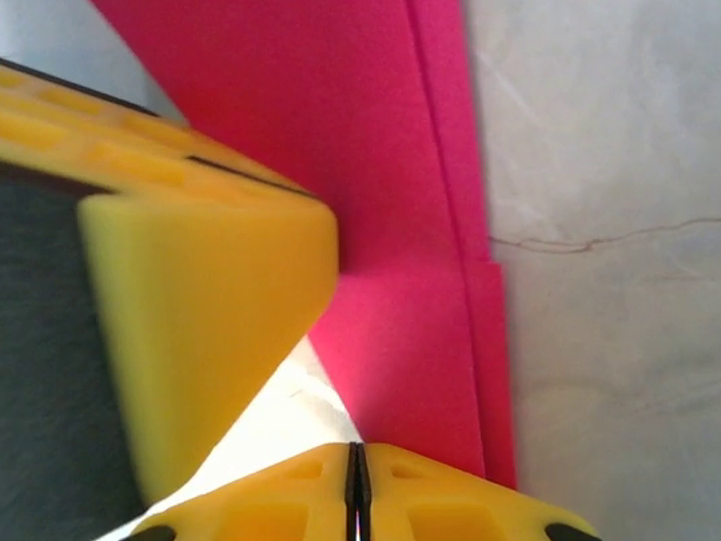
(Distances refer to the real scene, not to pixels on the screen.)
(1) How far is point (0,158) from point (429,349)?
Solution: 57 mm
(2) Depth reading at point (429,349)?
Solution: 78 mm
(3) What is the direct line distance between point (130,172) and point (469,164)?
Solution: 39 mm
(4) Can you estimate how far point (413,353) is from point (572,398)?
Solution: 23 mm
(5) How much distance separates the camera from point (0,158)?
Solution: 41 mm
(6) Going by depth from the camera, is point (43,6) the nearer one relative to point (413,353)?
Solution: no
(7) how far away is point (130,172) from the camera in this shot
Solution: 53 mm
